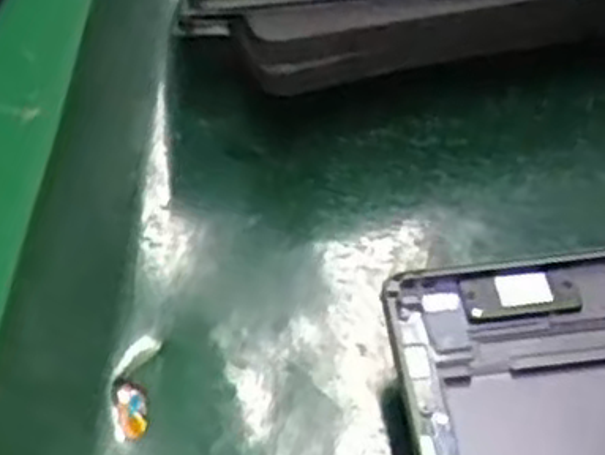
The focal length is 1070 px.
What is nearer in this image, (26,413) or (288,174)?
(26,413)

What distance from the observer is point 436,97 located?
17.52 inches

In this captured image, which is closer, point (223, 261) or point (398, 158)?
point (223, 261)

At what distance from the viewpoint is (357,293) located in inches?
15.09

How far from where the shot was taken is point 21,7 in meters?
0.568

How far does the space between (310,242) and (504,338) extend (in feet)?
0.333

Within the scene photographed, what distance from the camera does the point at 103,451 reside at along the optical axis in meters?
0.334

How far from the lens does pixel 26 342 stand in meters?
0.374

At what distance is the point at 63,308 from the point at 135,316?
2.9 cm

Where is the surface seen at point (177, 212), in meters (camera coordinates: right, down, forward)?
(-0.048, -0.006, 0.415)

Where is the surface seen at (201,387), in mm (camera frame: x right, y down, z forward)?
(-33, 53, 354)

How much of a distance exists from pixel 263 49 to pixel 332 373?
0.131 metres

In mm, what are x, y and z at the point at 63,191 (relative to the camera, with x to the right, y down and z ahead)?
(-97, -14, 439)

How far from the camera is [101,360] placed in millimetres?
361

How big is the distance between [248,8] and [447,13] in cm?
7.8

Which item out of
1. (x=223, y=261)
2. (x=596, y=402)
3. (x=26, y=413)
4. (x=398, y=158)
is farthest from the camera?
(x=398, y=158)

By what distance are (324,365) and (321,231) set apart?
2.75 inches

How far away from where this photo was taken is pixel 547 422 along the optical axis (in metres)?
0.312

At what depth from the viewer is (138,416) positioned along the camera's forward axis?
34.5 cm

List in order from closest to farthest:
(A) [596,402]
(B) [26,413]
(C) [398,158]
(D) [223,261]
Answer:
(A) [596,402] → (B) [26,413] → (D) [223,261] → (C) [398,158]

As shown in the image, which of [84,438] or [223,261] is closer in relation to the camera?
[84,438]

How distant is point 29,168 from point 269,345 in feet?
0.457

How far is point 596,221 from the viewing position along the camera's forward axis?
0.408m
